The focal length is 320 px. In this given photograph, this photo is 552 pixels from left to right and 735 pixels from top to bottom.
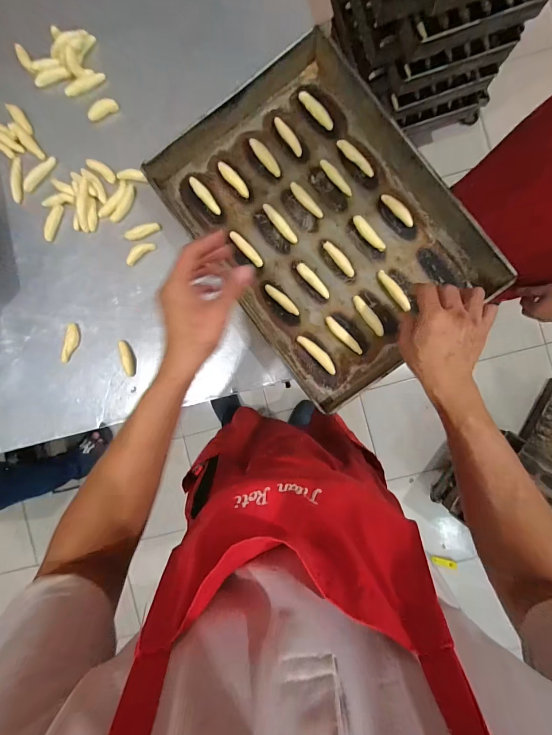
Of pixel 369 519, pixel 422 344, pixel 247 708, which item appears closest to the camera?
pixel 247 708

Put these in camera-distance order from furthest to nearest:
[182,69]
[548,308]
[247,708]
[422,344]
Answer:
[548,308], [182,69], [422,344], [247,708]

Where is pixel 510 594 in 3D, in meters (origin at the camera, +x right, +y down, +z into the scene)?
(0.250, 0.242, 0.343)

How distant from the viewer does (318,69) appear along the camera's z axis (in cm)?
55.7

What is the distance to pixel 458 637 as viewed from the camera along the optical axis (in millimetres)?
207

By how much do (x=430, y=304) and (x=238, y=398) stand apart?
1106 millimetres

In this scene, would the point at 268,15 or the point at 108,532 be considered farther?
the point at 268,15

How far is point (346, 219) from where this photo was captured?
0.554m

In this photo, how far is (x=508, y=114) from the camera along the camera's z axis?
4.643 feet

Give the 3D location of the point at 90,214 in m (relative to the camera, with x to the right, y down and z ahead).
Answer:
(-0.329, -0.273, 0.572)

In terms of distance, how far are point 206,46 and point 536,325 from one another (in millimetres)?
1473

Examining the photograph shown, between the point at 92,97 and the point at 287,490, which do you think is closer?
the point at 287,490

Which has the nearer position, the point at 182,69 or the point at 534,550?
the point at 534,550

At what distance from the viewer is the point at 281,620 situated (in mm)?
209

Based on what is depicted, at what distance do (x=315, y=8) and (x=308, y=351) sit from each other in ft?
4.291

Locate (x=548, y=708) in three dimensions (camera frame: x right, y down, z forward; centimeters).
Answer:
(14.6, 18.3, 17.3)

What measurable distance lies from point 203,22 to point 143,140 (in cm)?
22.4

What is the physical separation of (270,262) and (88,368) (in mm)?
382

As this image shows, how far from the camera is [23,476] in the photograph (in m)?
1.494

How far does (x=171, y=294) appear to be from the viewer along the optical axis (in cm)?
34.2

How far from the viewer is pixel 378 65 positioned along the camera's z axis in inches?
37.45

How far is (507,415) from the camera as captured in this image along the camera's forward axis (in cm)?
135.7

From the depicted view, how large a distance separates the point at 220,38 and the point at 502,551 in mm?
906
